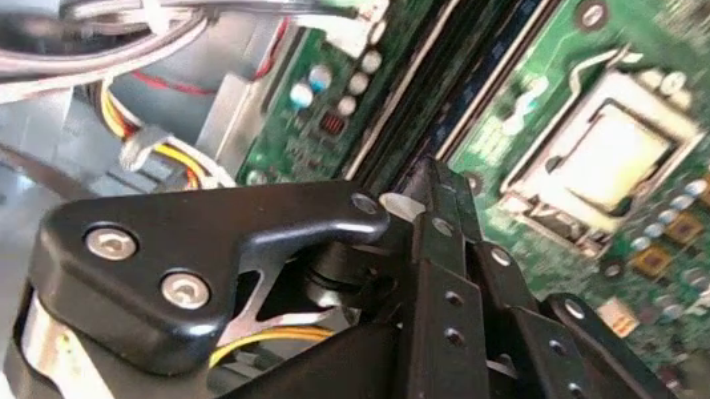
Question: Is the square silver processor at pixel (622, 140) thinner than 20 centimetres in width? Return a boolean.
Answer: true

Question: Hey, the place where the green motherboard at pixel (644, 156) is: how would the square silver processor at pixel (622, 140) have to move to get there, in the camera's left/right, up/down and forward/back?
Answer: 0.9 centimetres right, 0.6 centimetres down, 0.3 centimetres forward

